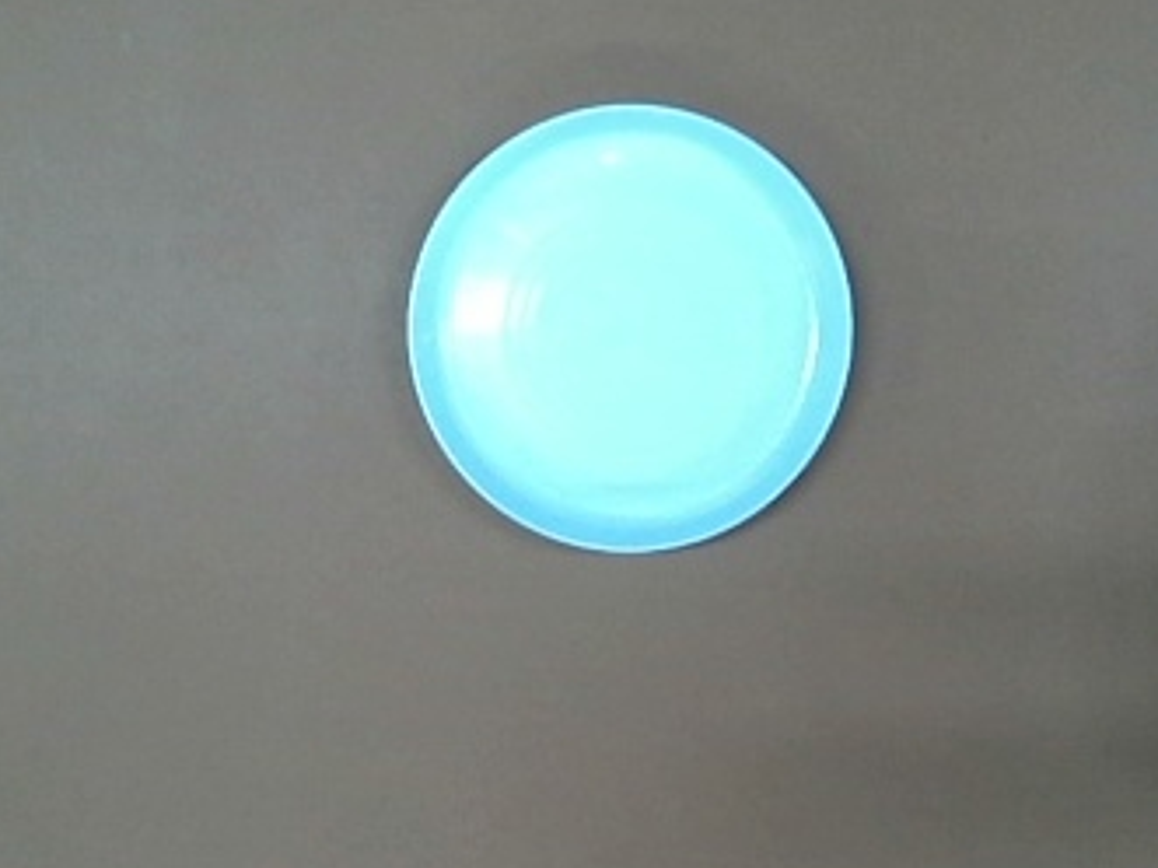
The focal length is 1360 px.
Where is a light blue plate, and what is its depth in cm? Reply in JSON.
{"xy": [631, 302], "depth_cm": 57.9}
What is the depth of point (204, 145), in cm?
58.1
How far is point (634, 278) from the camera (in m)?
0.58
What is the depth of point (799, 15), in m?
0.57
